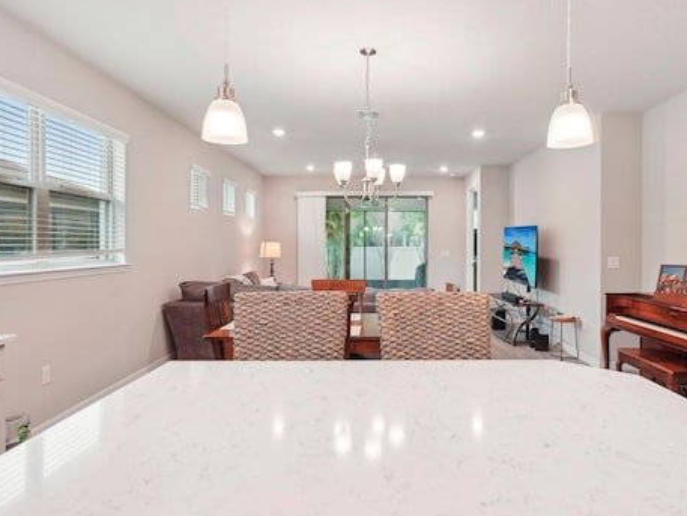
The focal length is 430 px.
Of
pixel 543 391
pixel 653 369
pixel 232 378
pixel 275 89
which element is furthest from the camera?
pixel 275 89

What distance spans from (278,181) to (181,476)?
784 centimetres

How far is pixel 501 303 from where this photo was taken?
5.93 meters

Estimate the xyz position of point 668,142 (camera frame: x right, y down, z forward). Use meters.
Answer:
(2.84, -1.01, 3.50)

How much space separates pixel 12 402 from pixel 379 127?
3792 mm

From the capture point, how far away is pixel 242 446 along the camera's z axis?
0.84 m

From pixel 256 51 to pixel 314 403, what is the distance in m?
2.59

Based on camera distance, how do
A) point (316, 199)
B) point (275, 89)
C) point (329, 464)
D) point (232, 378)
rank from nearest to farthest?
1. point (329, 464)
2. point (232, 378)
3. point (275, 89)
4. point (316, 199)

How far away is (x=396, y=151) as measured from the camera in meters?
5.90

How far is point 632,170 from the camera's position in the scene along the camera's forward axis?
3.88m

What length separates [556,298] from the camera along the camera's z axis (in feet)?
16.7

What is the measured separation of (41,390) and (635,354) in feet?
13.0

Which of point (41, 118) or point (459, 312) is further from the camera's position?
point (41, 118)

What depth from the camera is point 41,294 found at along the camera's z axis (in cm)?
296

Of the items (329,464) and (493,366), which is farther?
(493,366)

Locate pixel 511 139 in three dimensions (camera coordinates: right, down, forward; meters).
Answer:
(2.05, -1.44, 5.07)

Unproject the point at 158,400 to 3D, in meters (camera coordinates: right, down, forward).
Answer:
(-0.44, 0.35, 1.12)

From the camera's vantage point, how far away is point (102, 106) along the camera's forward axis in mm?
3550

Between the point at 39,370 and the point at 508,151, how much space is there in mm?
5421

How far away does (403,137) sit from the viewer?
5.16 meters

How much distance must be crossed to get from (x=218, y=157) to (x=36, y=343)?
12.1 feet

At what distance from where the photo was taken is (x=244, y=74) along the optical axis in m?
3.34
